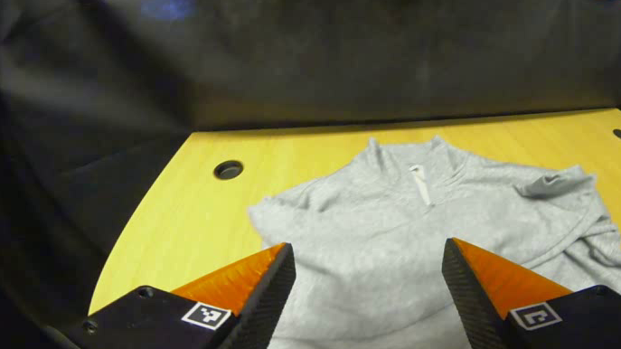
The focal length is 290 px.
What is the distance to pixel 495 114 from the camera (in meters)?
0.47

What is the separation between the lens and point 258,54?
0.43 metres

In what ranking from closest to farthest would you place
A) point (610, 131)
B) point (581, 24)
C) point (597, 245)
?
point (597, 245)
point (581, 24)
point (610, 131)

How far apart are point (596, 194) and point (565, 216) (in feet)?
0.20

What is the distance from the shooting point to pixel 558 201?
254 mm

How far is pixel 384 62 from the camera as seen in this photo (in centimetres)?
43.1

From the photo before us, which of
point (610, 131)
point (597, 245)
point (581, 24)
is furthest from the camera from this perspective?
point (610, 131)

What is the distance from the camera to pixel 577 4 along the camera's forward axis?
0.26 meters

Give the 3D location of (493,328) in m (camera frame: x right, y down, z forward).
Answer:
(0.052, 0.060, 0.067)

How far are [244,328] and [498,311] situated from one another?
0.08 m

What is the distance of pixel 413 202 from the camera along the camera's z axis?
34.4cm

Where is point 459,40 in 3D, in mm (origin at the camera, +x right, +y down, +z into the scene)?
(239, -245, 377)

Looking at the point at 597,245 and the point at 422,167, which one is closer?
the point at 597,245

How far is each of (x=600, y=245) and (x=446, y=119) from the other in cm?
39.4

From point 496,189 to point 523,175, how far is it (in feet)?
0.16

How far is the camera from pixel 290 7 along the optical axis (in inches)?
14.48

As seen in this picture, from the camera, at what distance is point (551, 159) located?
14.62 inches

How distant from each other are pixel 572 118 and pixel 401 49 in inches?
17.94

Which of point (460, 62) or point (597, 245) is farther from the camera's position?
point (460, 62)

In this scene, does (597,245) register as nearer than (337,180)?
Yes

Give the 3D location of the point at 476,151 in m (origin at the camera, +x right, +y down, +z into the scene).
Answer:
(0.277, -0.036, 0.427)

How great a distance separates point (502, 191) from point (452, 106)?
0.23 m

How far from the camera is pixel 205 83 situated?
1.516ft
